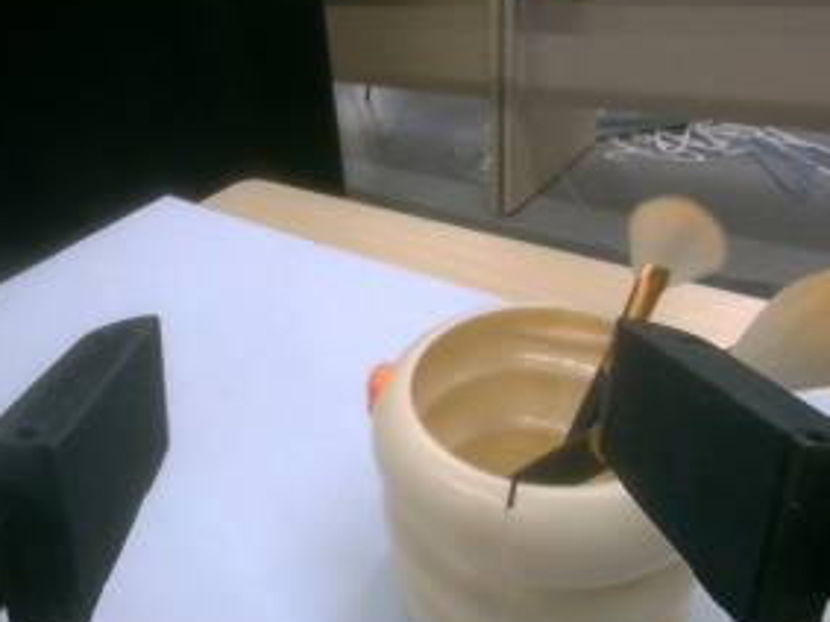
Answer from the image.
[request] gripper aperture needed for the brush heads at (676, 236)? Roughly is fine.
[reply] 3 cm
[request] Of the two, the pot at (523, 544) and the brush heads at (676, 236), which one is farther back?
[reply] the brush heads
[request] How much distance lies between the brush heads at (676, 236) and the pot at (523, 544), point to point? Roughly is fine.
[reply] 10 cm
